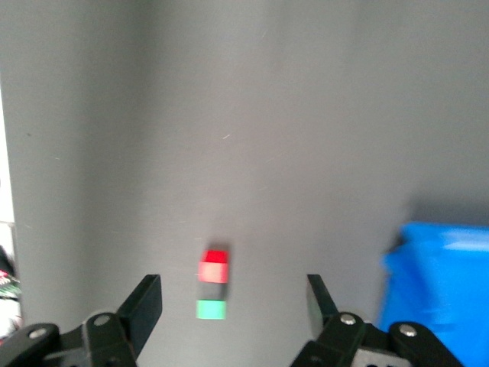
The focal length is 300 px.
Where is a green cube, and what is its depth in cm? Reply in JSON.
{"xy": [212, 309], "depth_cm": 47.9}
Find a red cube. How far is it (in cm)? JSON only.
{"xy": [215, 266], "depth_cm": 43.9}
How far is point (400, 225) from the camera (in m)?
0.46
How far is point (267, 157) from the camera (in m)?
0.42
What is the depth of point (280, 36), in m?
0.38
